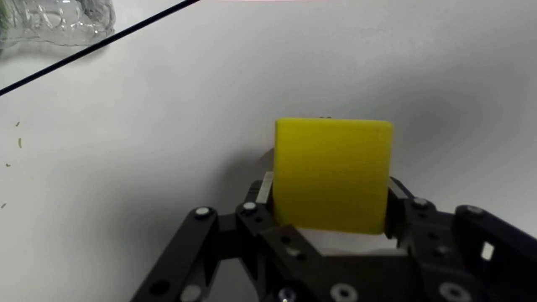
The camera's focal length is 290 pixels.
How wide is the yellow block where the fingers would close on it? approx. 53 mm
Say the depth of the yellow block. approx. 136 mm
